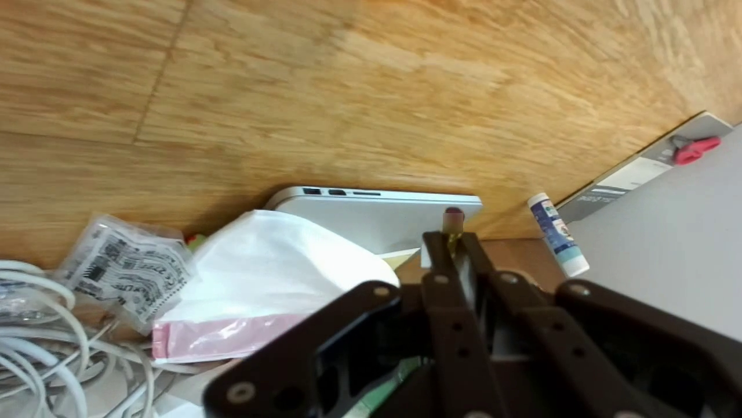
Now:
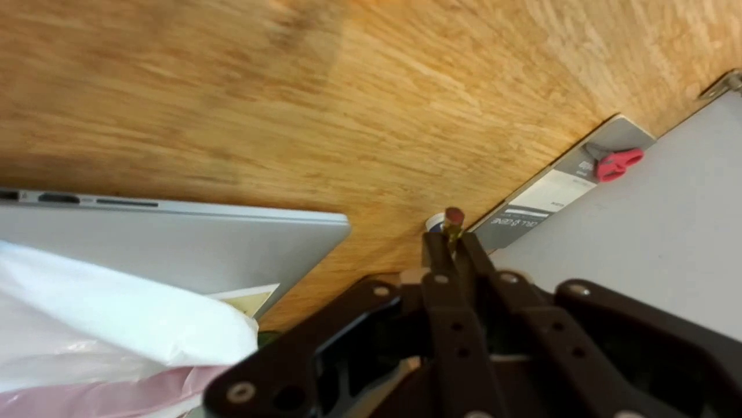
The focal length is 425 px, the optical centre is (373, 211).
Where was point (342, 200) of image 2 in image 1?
[479, 185]
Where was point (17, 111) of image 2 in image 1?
[341, 143]
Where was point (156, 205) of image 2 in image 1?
[380, 194]
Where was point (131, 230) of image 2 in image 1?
[362, 210]
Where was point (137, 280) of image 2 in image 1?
[348, 244]
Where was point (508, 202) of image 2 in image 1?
[595, 183]
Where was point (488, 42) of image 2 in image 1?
[619, 76]
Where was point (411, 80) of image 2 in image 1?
[559, 104]
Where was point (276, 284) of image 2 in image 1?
[417, 248]
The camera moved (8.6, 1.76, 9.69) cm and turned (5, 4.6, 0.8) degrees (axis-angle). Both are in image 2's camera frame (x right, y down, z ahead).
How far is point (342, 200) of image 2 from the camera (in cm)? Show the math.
Match in image 1: (479, 185)
Lens distortion: small
Corrected for the turn = (479, 185) rotated by (-5, -4.6, -0.8) degrees = (443, 221)
Shift in x = 443 − 342 = 101 px
Pixels from centre = 443 − 373 = 70 px
Depth = (focal length × move right − pixels from centre × move ahead) ÷ shift = (425 × 8.6 − 70 × 9.69) ÷ 101 = (3655 − 678.3) ÷ 101 = 2976.7 ÷ 101 = 29.5 cm
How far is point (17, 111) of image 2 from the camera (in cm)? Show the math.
Match in image 1: (341, 143)
Lens distortion: small
Corrected for the turn = (341, 143) rotated by (-5, -4.6, -0.8) degrees = (306, 181)
Shift in x = 306 − 17 = 289 px
Pixels from centre = 306 − 373 = -67 px
Depth = (focal length × move right − pixels from centre × move ahead) ÷ shift = (425 × 8.6 − (-67) × 9.69) ÷ 289 = (3655 − (-649.23)) ÷ 289 = 4304.23 ÷ 289 = 14.9 cm
